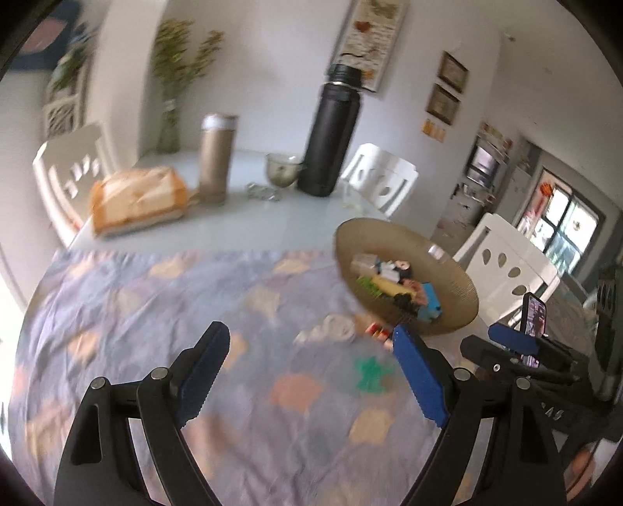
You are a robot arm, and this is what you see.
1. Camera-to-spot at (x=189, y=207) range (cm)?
44.3
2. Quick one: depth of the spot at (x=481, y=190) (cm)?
348.9
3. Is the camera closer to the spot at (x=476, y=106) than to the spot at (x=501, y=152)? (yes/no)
yes
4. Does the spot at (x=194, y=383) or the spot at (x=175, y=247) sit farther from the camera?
spot at (x=175, y=247)
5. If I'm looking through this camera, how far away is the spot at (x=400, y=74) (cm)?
86.1
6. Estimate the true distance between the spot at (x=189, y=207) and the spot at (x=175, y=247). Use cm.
14.4
